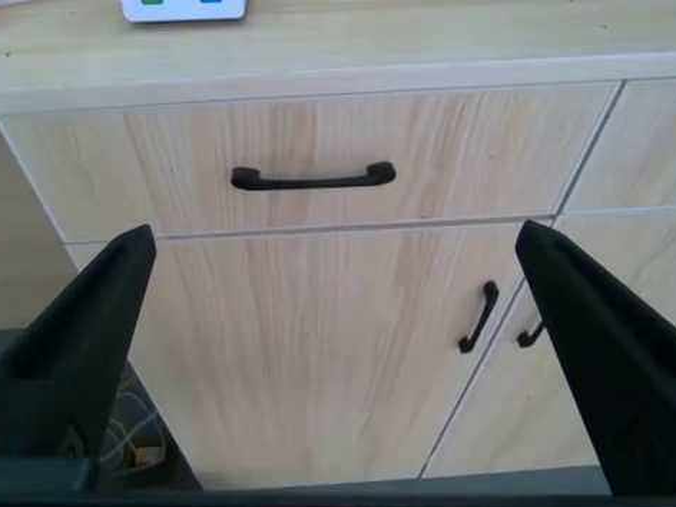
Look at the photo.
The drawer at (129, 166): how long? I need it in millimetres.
The longest side of the drawer at (129, 166) is approximately 450 mm.
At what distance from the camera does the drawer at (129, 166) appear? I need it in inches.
The distance from the camera to the drawer at (129, 166) is 14.0 in.
